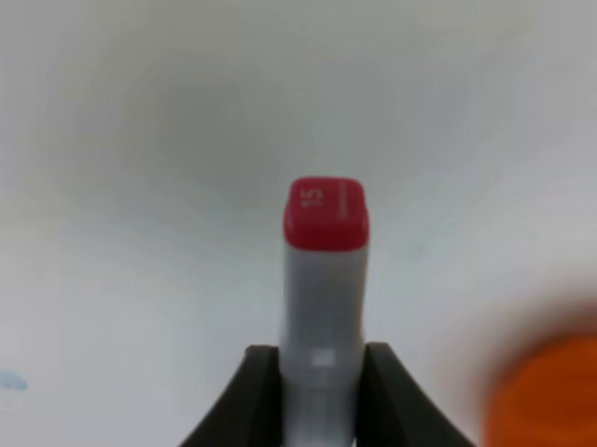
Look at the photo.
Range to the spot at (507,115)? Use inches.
5.1 inches from the camera.
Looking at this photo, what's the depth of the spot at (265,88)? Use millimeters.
118 millimeters.
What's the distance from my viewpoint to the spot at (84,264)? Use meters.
Maybe 0.143 meters.
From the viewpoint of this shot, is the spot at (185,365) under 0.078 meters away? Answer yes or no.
no
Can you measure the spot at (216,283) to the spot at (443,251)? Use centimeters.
I get 6.2 centimeters.
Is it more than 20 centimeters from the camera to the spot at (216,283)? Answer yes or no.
no
